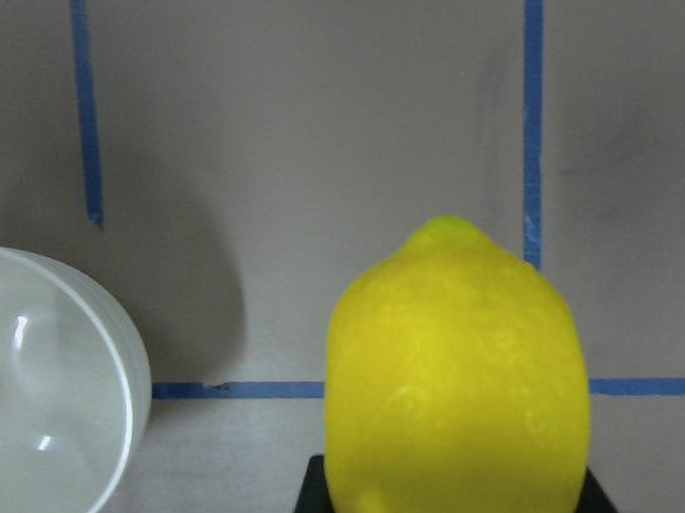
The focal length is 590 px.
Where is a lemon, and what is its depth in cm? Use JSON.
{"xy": [458, 411], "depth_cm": 12.0}
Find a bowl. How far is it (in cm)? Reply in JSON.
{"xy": [69, 371], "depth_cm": 34.6}
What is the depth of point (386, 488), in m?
0.124
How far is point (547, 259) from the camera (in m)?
0.328
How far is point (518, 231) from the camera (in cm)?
32.6
